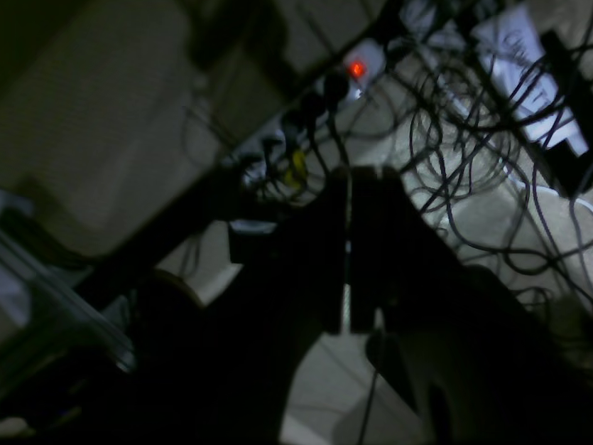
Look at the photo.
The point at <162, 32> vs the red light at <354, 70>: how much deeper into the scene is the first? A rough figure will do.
Approx. 11 cm.
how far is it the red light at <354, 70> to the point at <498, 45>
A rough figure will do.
Approx. 24 cm.
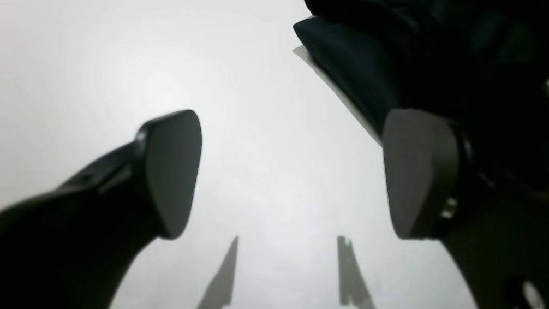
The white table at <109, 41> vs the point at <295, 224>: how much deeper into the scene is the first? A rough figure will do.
Approx. 8 cm.
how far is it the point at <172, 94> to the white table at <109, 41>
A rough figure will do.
Approx. 10 cm.
